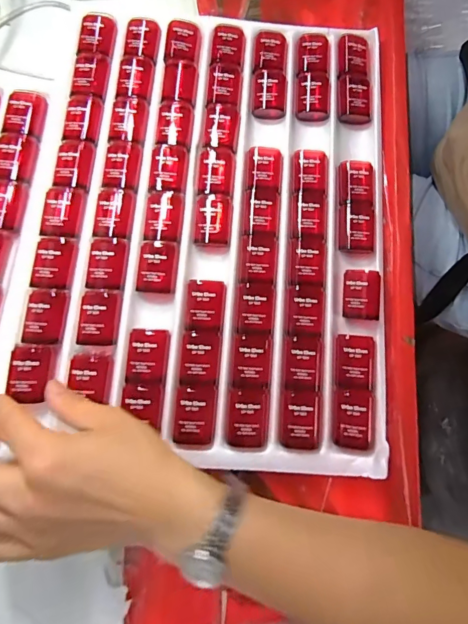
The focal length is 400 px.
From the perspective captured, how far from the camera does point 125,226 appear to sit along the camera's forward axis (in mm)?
342

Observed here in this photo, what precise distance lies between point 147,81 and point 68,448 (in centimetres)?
29.5

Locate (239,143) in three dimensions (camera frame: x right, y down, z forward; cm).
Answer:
(0.5, -15.7, 34.0)

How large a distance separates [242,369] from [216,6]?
0.361 m

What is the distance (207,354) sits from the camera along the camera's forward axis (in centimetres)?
33.3

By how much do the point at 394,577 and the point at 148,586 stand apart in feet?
0.643

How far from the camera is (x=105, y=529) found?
27.0 cm

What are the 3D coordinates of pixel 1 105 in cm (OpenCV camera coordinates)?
(-21.1, -19.3, 35.2)

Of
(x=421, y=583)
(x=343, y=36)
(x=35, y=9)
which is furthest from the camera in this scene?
(x=35, y=9)

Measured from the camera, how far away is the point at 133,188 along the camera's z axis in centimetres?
34.2

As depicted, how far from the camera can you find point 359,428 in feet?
1.075

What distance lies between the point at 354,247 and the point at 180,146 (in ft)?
0.581

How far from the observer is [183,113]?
0.335 m

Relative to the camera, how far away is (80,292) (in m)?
0.344

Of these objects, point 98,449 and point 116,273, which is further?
point 116,273

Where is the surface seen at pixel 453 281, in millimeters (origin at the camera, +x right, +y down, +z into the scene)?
(226, -36, 392)

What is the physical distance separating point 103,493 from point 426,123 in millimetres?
445

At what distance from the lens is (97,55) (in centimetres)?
33.5

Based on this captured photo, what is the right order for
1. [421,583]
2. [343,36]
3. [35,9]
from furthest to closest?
[35,9] > [343,36] > [421,583]

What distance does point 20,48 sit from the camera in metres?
0.364

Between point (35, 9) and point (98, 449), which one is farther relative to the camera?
point (35, 9)

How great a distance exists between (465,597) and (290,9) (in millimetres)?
474

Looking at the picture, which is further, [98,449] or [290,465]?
[290,465]
